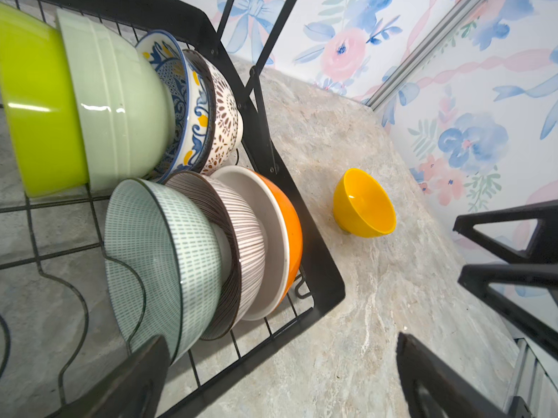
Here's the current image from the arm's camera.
* **the dish rack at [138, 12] above/below tool axis (wrist cam):** Up 0.159 meters.
* **the blue-and-yellow patterned bowl at [157, 46] lateral position vs fingertips:** Left 0.105 meters.
* **Cam-frame TCP up/down to face the blue-and-yellow patterned bowl at [157, 46]:** Up.
* **gripper nearer the yellow bowl at [364, 221] vs the orange bowl at [290, 220]:** The orange bowl.
* **L/R of the dish rack w.r.t. gripper:** Left.
